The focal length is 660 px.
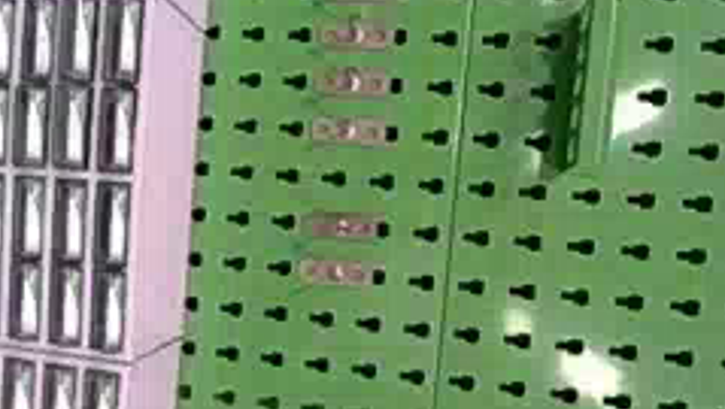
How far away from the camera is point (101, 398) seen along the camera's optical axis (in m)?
0.548

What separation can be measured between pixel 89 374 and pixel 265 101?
337 millimetres

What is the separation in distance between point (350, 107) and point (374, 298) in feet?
0.663

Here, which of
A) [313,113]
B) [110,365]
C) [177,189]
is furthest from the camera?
[313,113]

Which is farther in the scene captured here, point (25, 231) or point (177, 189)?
point (177, 189)

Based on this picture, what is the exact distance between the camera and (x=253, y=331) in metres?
0.702

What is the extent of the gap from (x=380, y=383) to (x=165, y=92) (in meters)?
0.369

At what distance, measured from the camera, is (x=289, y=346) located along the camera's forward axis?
699 millimetres

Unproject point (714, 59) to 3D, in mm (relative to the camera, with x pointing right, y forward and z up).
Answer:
(325, 685, 135)

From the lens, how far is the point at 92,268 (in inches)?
21.84

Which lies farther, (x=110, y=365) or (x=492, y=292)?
(x=492, y=292)

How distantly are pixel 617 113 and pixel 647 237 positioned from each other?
0.124 m

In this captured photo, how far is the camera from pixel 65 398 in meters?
0.549

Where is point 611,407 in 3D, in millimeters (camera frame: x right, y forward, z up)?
(242, 678, -202)

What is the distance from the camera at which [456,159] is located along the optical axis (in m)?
0.697

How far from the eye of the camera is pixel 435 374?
690 millimetres

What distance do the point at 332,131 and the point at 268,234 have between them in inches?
5.06

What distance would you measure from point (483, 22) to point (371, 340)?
344mm

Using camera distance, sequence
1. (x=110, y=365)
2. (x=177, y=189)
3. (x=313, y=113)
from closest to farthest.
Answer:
(x=110, y=365), (x=177, y=189), (x=313, y=113)

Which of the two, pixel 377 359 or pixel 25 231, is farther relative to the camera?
pixel 377 359

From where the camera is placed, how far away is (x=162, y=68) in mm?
596

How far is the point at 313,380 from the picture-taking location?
69.6 centimetres

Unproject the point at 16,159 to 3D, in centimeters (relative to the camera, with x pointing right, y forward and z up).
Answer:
(-31.5, 56.0, 4.3)
